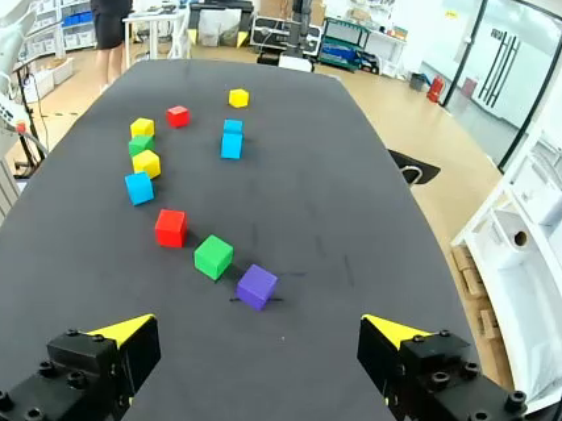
### Roughly how far is the green cube at 212,257 from the yellow cube at 145,162 in the actual scene? Tell me briefly.
approx 19 cm

### Would you mind estimating how wide the green cube at 212,257 is? Tell me briefly.
It measures about 4 cm.

### How much jaw opening does the purple cube at 255,287 require? Tell me briefly.
Close to 3 cm.

### What's the camera depth reading for the purple cube at 255,287? Tell me briefly.
26 cm, roughly.

### Which object, the green cube at 212,257 or the yellow cube at 145,162, has more distance to the camera? Tell me briefly.
It's the yellow cube.

